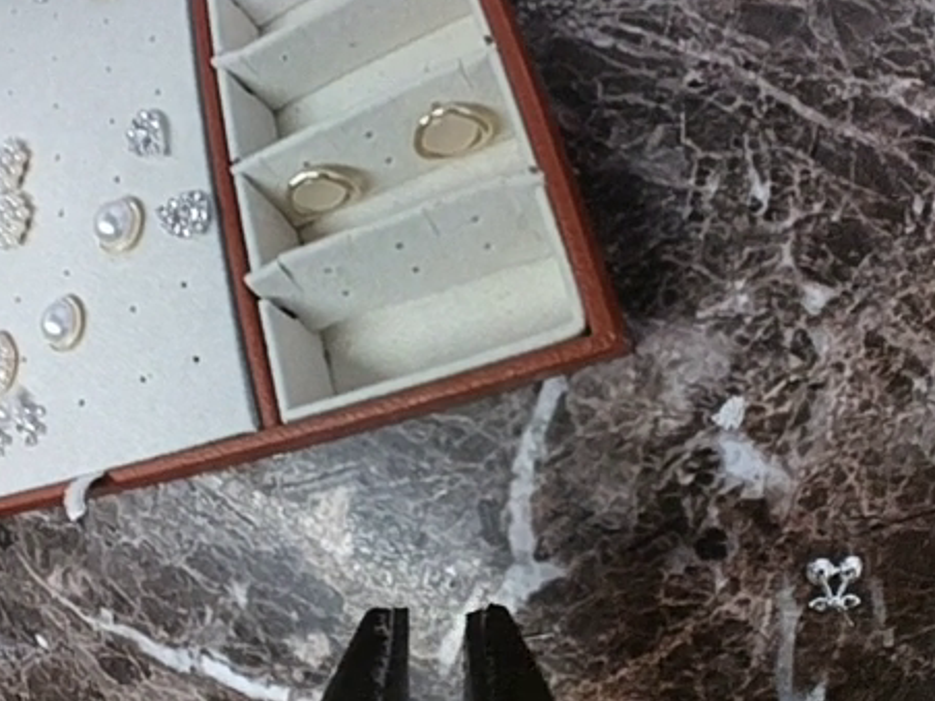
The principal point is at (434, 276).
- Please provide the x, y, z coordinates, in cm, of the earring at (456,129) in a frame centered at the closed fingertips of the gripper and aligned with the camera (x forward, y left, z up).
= (2.9, -0.4, 7.8)
